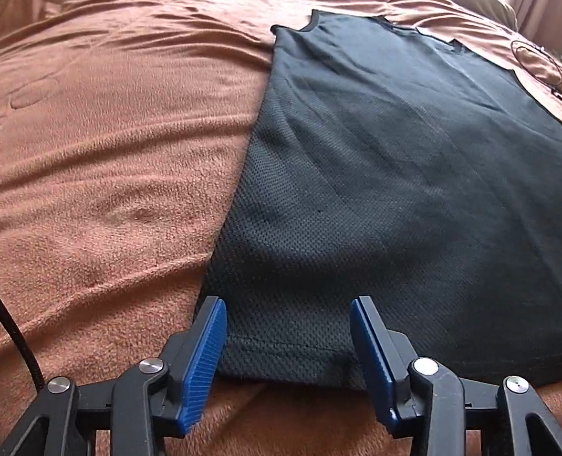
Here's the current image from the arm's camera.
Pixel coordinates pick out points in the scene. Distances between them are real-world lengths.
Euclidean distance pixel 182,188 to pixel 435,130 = 20 centimetres.
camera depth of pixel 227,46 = 28 centimetres.
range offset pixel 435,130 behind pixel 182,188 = 7 centimetres.
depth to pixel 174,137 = 19 centimetres.
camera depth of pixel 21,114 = 20 centimetres.
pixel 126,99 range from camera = 22 centimetres.
